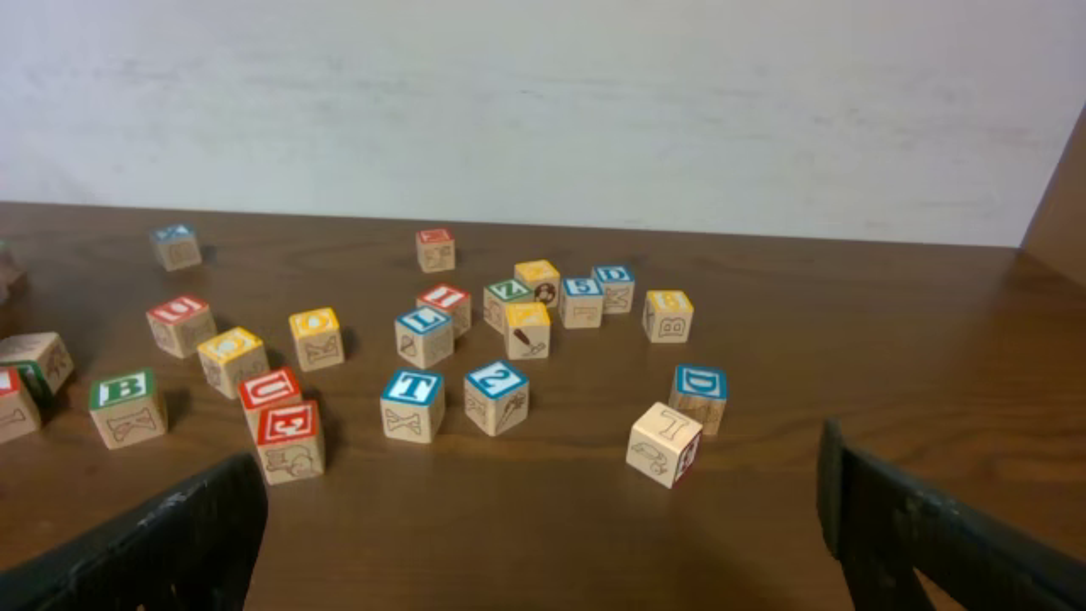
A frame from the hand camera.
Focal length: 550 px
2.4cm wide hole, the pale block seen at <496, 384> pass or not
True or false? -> False.
